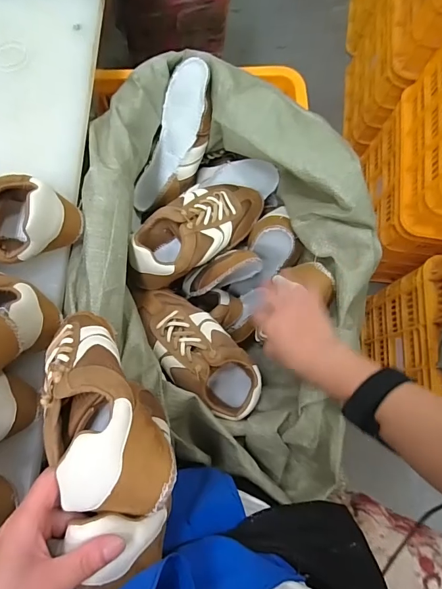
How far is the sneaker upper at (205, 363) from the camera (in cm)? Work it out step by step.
Edge pixels: (132, 290), (253, 411)
Real size ≈ 25.7 cm
Size in pixels = √((253 − 132)² + (411 − 290)²) = 171 px
Focal length ≈ 390 px
Distance from the camera = focal length × real size ÷ size in pixels = 390 × 25.7 ÷ 171 = 58.6 cm
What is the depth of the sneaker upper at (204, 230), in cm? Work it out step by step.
Edge pixels: (128, 276), (261, 195)
Real size ≈ 24.0 cm
Size in pixels = √((261 − 128)² + (276 − 195)²) = 156 px
Distance from the camera = focal length × real size ÷ size in pixels = 390 × 24.0 ÷ 156 = 60.0 cm
